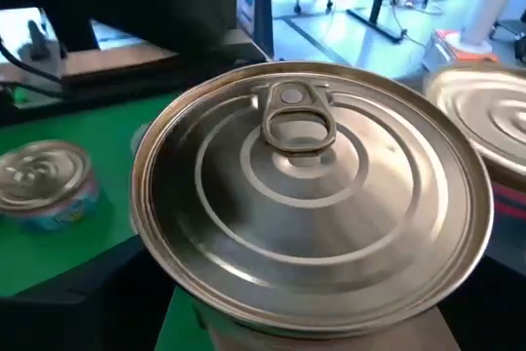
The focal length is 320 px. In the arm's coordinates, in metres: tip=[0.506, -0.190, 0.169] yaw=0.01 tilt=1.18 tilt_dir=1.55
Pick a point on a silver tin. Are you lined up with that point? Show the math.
Silver tin: at (312, 211)
Where the gripper would land if lowered vertically: (303, 230)
Gap right in the image ~ -0.003 m
Gap up in the image ~ -0.017 m (measured parallel to the ground, though from here the point appears above the landing spot)
Image right, in the arm's axes = (cos(yaw), sin(yaw)) = (cos(0.01), sin(0.01)) = (1.000, 0.010)
Image up, in the arm's axes = (-sin(yaw), cos(yaw)) = (-0.010, 1.000)
Move = gap right * image right + gap up * image up = -0.003 * (1.000, 0.010) + (-0.017) * (-0.010, 1.000) = (-0.003, -0.017) m
New position = tip + move = (0.506, -0.190) + (-0.003, -0.017) = (0.503, -0.207) m
Length of the move = sqrt((-0.003)**2 + (-0.017)**2) = 0.017 m
Lined up (within 0.02 m)? 0.017 < 0.02, so yes
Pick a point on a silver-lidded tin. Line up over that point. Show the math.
Silver-lidded tin: at (44, 190)
Where the gripper would land if lowered vertically: (303, 230)
Gap right in the image ~ -0.205 m
Gap up in the image ~ 0.126 m
Image right, in the arm's axes = (cos(yaw), sin(yaw)) = (cos(0.01), sin(0.01)) = (1.000, 0.010)
Image up, in the arm's axes = (-sin(yaw), cos(yaw)) = (-0.010, 1.000)
Move = gap right * image right + gap up * image up = -0.205 * (1.000, 0.010) + 0.126 * (-0.010, 1.000) = (-0.206, 0.124) m
New position = tip + move = (0.506, -0.190) + (-0.206, 0.124) = (0.300, -0.066) m
Length of the move = sqrt((-0.206)**2 + 0.124**2) = 0.240 m
Lined up to begin with (within 0.02 m)? 0.240 >= 0.02, so no
